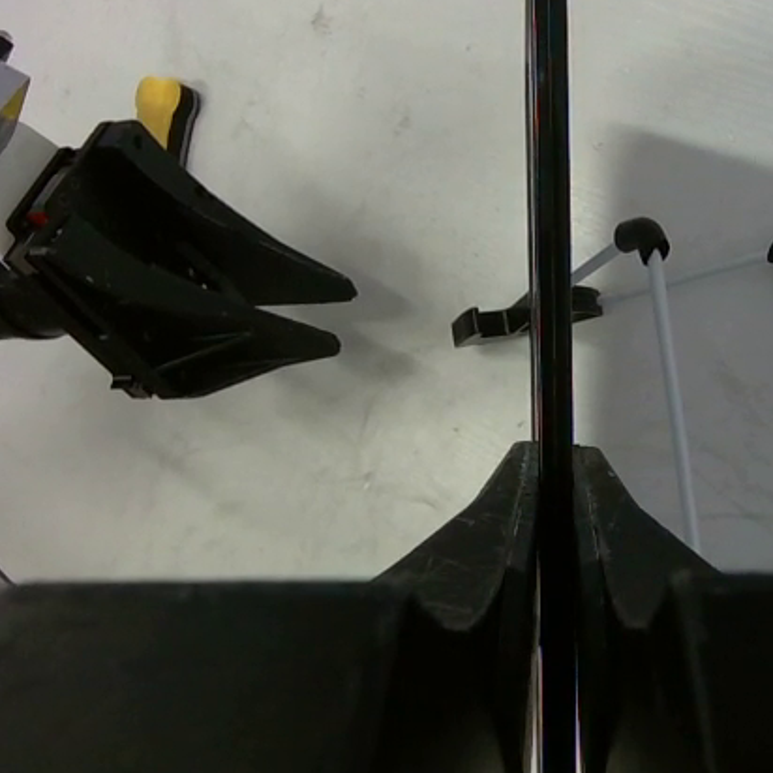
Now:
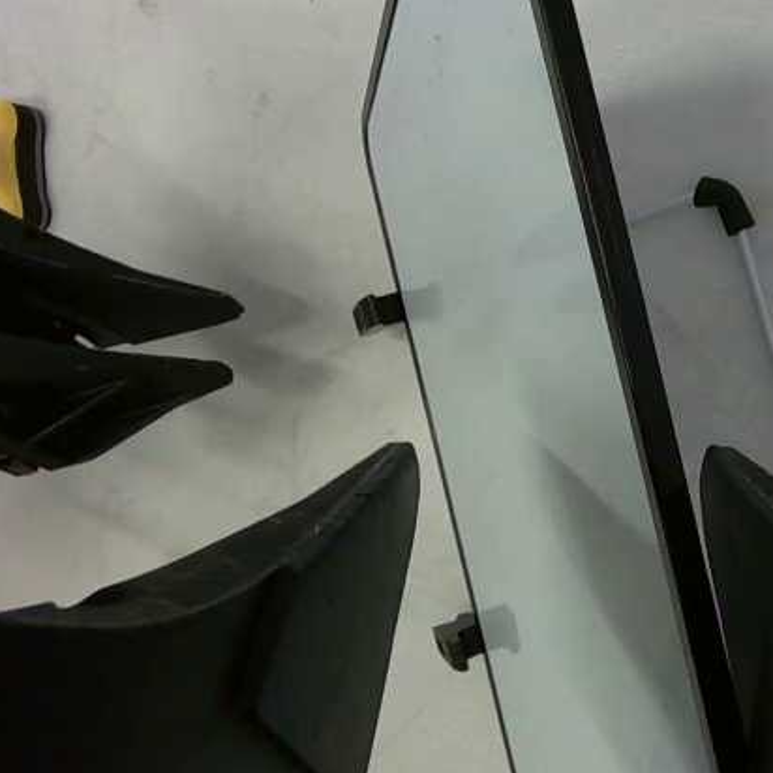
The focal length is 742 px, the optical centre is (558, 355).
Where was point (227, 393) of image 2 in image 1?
[320, 365]
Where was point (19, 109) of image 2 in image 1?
[183, 89]
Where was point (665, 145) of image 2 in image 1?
[753, 225]
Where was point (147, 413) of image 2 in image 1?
[258, 366]
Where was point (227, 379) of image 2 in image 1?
[334, 351]
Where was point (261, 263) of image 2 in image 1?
[371, 260]
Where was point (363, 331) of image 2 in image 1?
[460, 336]
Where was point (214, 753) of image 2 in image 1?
on the gripper
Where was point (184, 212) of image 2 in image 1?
[310, 204]
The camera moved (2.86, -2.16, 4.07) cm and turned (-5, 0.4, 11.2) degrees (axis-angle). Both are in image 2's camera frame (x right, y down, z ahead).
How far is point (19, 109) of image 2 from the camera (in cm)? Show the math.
Match in image 1: (183, 89)
Lens distortion: too large to triangulate
Depth ≈ 41.4 cm
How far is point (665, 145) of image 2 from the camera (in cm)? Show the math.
Match in image 1: (753, 225)
Lens distortion: small
With the camera's turn undone = (753, 225) rotated by (5, -0.4, -11.2) degrees = (716, 122)
Parallax in x = 716 − 665 = 51 px
Pixels from centre = 716 − 558 = 158 px
Depth = (focal length × move right − pixels from centre × move ahead) / parallax = (742 × 2.86 − 158 × 4.07) / 51 = (2122.12 − 643.06) / 51 = 1479.06 / 51 = 29.0 cm
